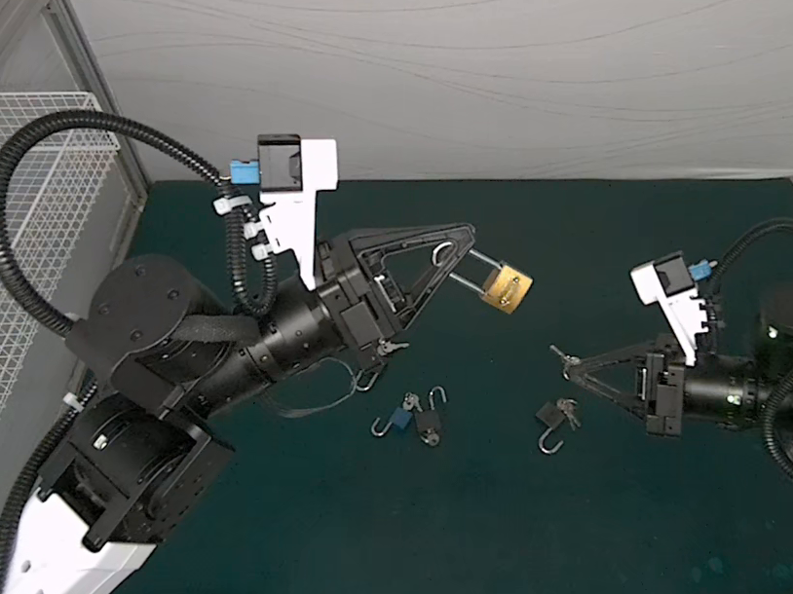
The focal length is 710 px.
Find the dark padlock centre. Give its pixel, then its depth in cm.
(430, 432), 94.2 cm
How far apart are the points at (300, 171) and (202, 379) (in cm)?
13.1
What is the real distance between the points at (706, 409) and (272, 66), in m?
0.799
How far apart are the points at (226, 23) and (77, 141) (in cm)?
36.7
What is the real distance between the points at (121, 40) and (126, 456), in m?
0.821
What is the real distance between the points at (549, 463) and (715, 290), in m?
0.414
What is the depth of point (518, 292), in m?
0.489
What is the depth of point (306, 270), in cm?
42.8
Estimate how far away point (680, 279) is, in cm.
59.9
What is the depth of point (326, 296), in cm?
40.8
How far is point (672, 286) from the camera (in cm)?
59.9
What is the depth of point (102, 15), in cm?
102.1
